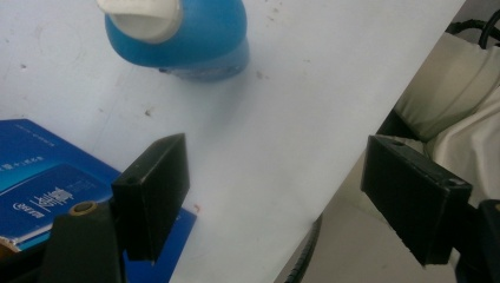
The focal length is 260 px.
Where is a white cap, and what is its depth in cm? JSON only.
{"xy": [146, 19], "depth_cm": 11.6}
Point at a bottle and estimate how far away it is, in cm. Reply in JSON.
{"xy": [181, 37], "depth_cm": 13.6}
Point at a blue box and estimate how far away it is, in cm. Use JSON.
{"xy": [54, 177], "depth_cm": 24.6}
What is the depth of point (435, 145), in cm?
45.9
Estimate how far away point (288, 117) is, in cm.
31.6
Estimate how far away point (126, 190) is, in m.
0.071
